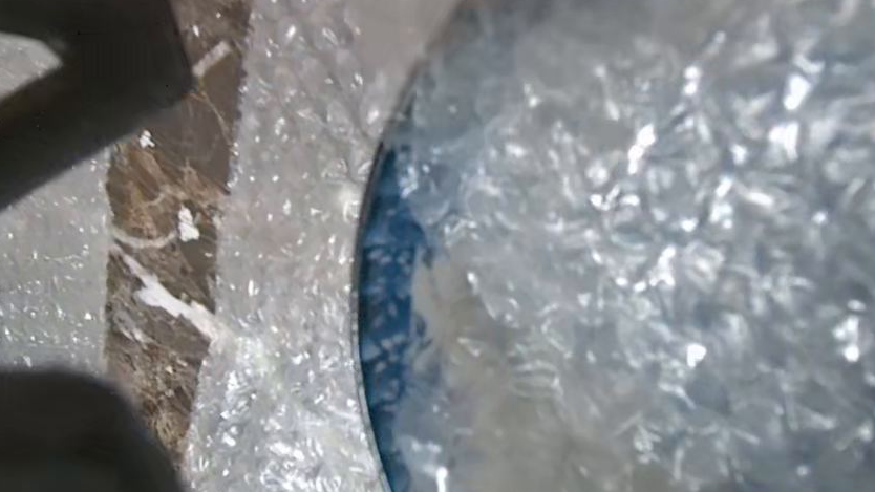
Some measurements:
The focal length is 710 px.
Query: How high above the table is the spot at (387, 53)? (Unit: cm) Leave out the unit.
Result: 0.0
